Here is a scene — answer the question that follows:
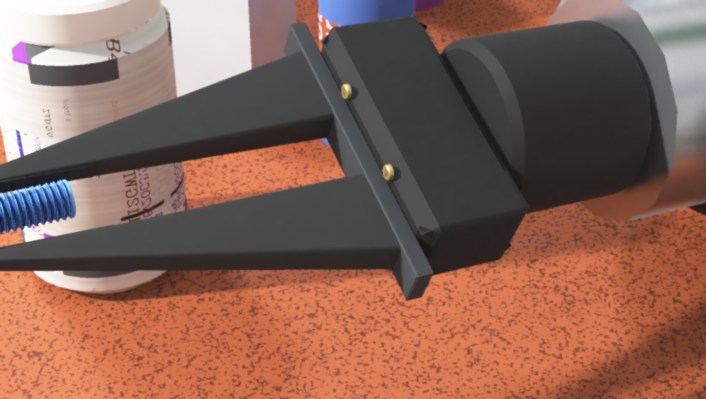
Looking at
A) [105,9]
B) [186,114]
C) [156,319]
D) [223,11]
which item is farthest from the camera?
[223,11]

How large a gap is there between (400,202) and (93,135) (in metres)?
0.095

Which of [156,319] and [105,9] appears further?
[156,319]

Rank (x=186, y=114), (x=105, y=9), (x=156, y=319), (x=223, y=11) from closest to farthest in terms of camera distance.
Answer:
1. (x=186, y=114)
2. (x=105, y=9)
3. (x=156, y=319)
4. (x=223, y=11)

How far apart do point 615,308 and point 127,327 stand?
0.624ft

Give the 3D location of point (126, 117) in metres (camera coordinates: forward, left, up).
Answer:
(0.363, 0.069, 0.025)

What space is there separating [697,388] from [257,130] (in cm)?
18.8

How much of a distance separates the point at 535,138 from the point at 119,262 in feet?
0.439

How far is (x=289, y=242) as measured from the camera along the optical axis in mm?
347

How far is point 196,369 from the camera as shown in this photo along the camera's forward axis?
437 mm

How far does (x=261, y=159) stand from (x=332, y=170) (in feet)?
0.115

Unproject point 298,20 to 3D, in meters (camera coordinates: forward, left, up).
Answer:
(0.685, 0.031, 0.104)

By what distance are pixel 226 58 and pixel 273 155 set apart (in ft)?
0.174

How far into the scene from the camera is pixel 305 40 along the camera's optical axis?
1.304 ft

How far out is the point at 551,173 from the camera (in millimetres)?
380

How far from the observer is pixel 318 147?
1.863ft

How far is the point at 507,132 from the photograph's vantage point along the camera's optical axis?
1.225ft

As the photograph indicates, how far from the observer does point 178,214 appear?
34.5 centimetres

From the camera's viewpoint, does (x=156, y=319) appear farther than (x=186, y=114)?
Yes

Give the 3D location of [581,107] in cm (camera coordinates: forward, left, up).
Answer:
(37.9, -7.3, 2.9)

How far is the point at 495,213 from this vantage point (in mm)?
360

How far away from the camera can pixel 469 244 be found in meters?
0.366

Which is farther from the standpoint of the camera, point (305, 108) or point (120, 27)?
point (120, 27)
